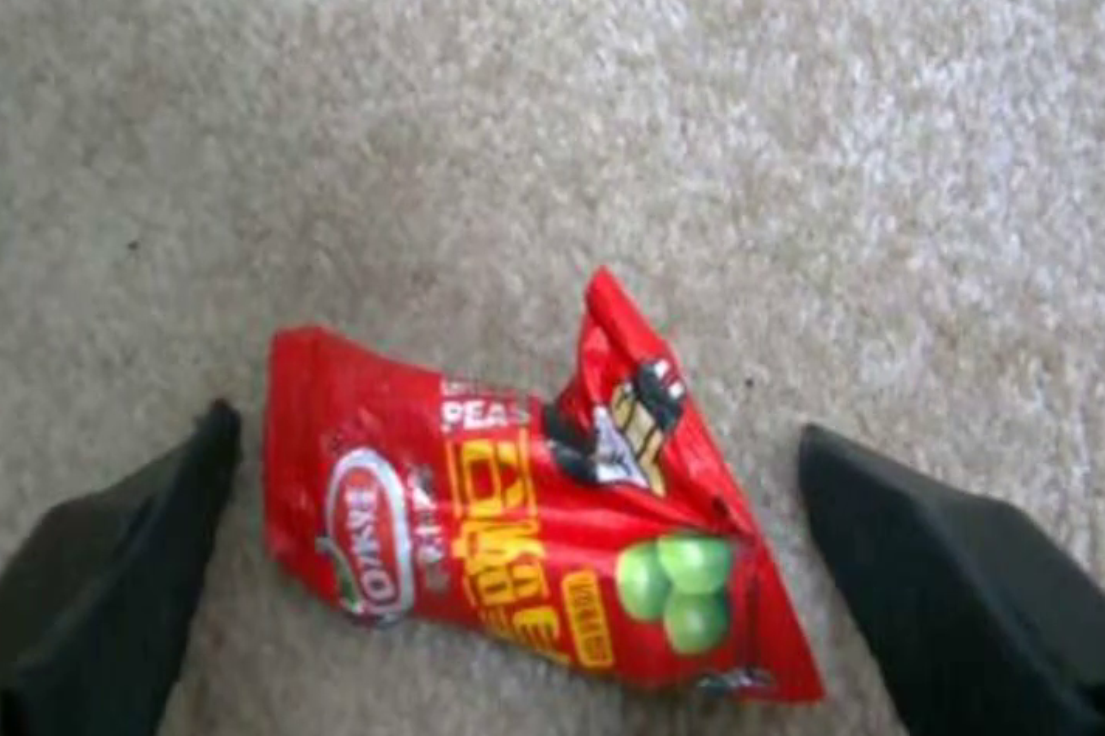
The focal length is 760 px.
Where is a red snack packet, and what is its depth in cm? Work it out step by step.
Pixel: (527, 553)
Edge pixels: (284, 567), (733, 480)
Size in the image = √((733 - 284)² + (567 - 480)²) = 457 px
Physical size ≈ 6.4 cm
Distance from the camera = focal length × physical size / size in the image = 760 × 6.4 / 457 = 10.6 cm
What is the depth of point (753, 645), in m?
0.10
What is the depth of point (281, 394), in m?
0.11
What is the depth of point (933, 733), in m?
0.09
